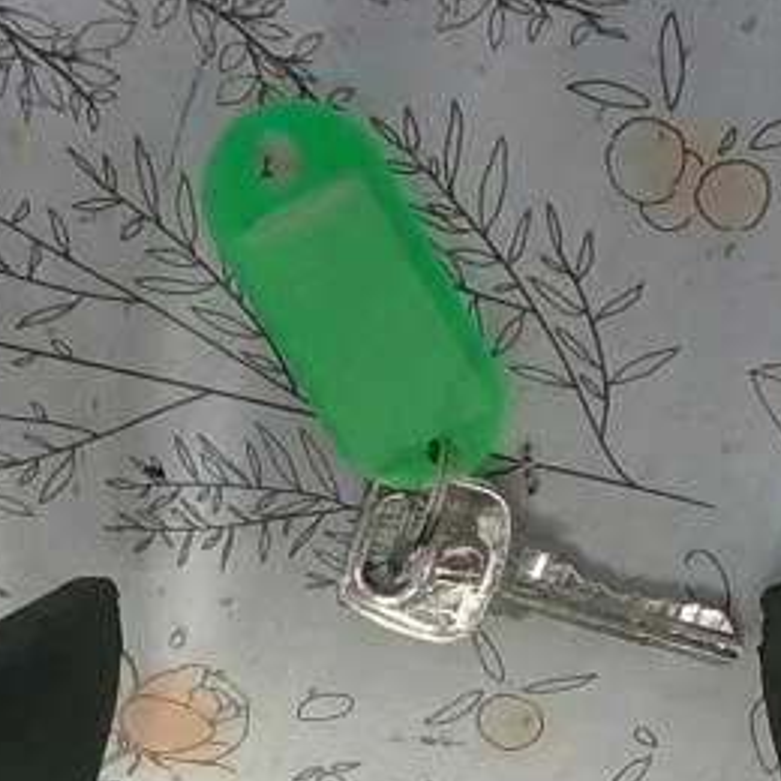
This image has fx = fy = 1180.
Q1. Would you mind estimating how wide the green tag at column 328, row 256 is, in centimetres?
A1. around 2.1 cm

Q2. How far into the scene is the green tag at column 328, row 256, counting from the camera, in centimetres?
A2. around 13.3 cm

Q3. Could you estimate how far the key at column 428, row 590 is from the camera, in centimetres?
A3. around 15.4 cm

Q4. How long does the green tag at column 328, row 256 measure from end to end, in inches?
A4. around 1.8 in

